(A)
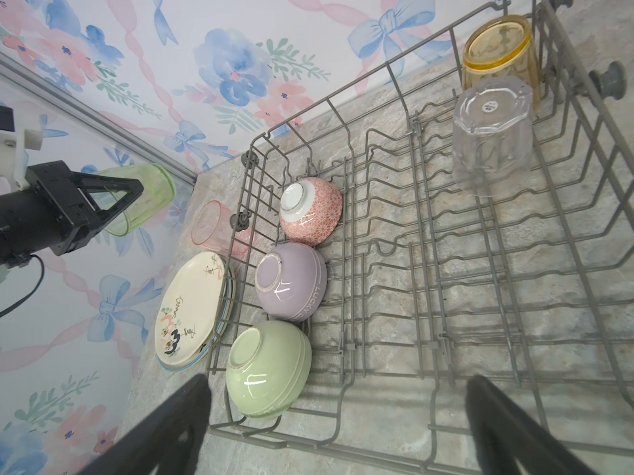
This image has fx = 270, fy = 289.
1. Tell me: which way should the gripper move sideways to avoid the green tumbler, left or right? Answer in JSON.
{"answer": "right"}
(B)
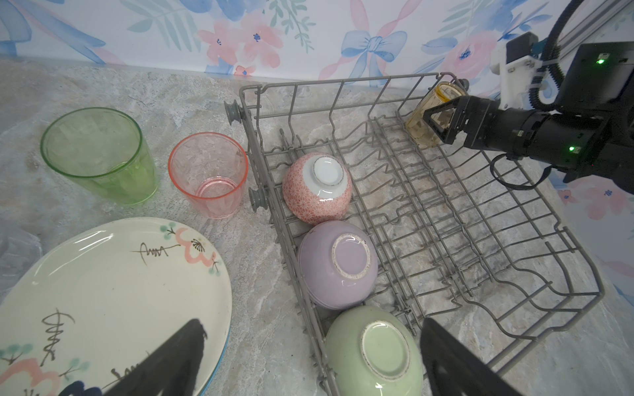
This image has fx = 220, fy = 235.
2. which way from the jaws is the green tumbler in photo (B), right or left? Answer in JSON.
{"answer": "left"}
